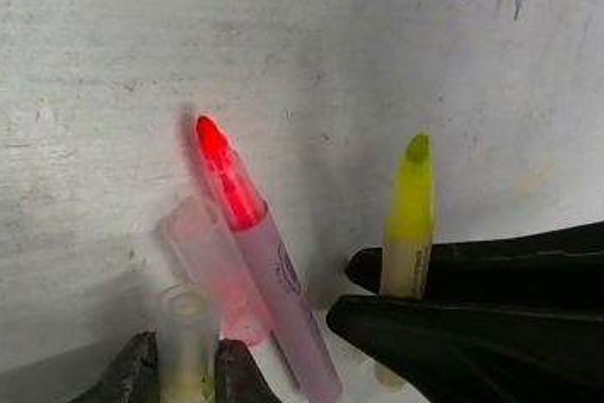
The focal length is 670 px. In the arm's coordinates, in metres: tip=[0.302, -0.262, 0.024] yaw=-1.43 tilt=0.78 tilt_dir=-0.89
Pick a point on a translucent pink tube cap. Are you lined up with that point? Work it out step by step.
Translucent pink tube cap: pixel (202, 255)
Where the gripper would land if it went straight down: (190, 353)
Gap right in the picture ~ 0.006 m
Gap up in the picture ~ 0.021 m
Picture right, in the arm's axes = (cos(yaw), sin(yaw)) = (cos(-1.43), sin(-1.43)) = (0.140, -0.990)
Picture up, in the arm's axes = (-sin(yaw), cos(yaw)) = (0.990, 0.140)
Move = gap right * picture right + gap up * picture up = 0.006 * (0.140, -0.990) + 0.021 * (0.990, 0.140) = (0.022, -0.003) m
Target = tip + move = (0.302, -0.262) + (0.022, -0.003) = (0.324, -0.265) m
Distance to move = sqrt(0.022**2 + (-0.003)**2) = 0.022 m
Lined up (within 0.02 m)? 0.022 >= 0.02, so no
